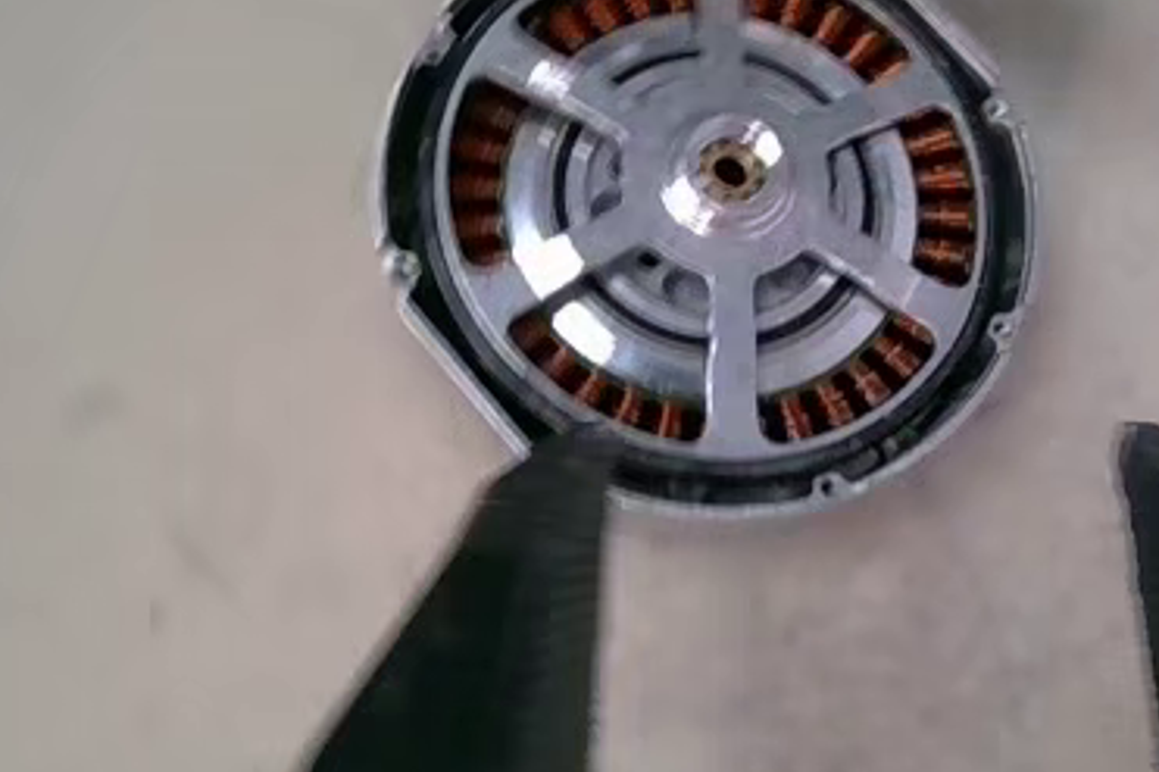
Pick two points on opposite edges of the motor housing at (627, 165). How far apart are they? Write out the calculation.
Actual size ≈ 9.2 cm
Edge pixels: (416, 57), (1002, 358)
Size in pixels = √((1002 - 416)² + (358 - 57)²) = 659 px
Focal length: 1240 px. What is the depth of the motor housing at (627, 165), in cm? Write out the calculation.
Depth = focal length · actual size / size in pixels = 1240 · 9.2 / 659 = 17.3 cm
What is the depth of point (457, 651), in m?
0.07
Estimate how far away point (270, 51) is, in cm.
18.4
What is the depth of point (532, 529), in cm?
8.2
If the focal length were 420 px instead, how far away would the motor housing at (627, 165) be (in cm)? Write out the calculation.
Depth = focal length · actual size / size in pixels = 420 · 9.2 / 659 = 5.9 cm
